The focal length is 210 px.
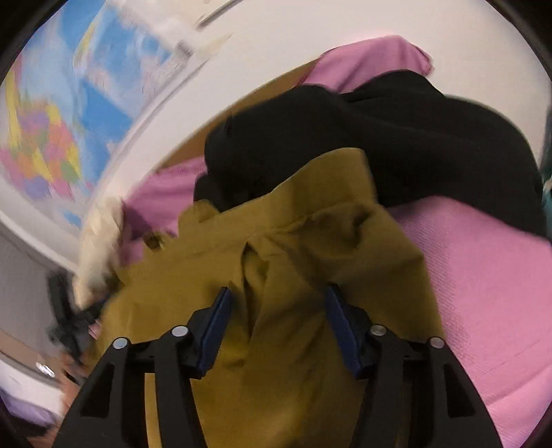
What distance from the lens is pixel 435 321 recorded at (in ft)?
0.245

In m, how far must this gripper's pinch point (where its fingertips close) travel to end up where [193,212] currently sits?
0.107

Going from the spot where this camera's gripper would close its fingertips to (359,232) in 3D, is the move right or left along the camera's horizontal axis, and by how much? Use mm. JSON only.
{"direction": "right", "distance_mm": 42}

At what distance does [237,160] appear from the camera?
18.9 centimetres

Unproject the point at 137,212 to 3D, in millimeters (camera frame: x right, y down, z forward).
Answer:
(-331, -58, 429)

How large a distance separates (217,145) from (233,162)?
0.127 ft

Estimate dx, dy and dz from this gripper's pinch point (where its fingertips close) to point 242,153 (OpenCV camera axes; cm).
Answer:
(-3.3, -11.4, 5.9)

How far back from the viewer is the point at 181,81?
8.83 inches

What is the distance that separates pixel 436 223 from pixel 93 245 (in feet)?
1.768

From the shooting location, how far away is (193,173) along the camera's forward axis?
0.337 m

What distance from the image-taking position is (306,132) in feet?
0.512

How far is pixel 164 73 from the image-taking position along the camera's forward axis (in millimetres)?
208

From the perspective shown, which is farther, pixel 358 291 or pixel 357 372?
pixel 358 291

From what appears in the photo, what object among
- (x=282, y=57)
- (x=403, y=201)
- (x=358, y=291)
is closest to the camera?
(x=358, y=291)

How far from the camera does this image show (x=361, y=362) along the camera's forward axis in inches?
2.41

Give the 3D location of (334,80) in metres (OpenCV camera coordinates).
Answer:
(0.072, -0.195, 0.207)

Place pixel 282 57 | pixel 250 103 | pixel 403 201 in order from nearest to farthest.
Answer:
1. pixel 403 201
2. pixel 282 57
3. pixel 250 103

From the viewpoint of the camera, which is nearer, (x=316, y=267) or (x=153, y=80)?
(x=316, y=267)

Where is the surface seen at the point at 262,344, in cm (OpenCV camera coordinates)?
(-0.8, 6.0, 10.7)

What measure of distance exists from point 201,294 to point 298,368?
0.079 meters

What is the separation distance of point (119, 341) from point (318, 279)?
10.3 cm

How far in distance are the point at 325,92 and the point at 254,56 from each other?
5.21 inches

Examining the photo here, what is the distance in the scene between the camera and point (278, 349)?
10.5 centimetres

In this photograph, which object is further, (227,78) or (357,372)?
(227,78)

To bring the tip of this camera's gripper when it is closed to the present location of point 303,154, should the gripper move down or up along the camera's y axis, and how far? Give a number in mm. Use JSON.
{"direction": "up", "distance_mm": 99}

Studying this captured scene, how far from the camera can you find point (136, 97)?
9.10 inches

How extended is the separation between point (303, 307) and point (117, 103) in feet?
1.326
